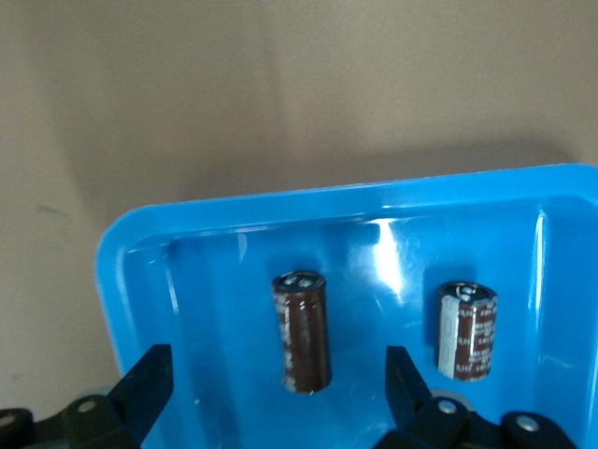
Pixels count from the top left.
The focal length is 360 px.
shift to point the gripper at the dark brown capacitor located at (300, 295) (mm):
right by 10, up by 28
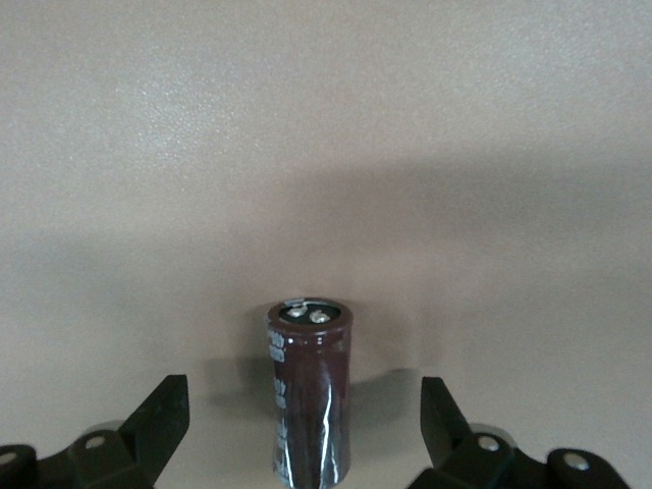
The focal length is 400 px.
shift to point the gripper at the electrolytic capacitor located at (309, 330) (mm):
right by 4, up by 40
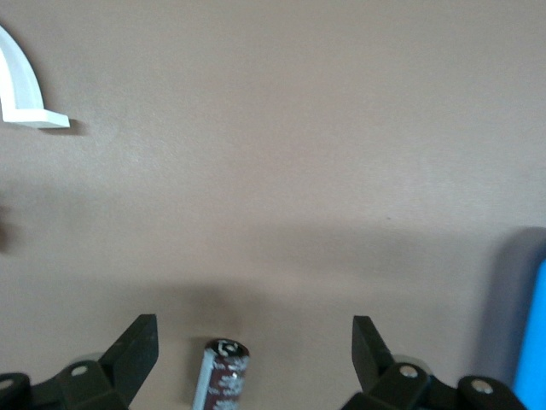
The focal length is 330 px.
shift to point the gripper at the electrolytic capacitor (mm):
left by 21, down by 38
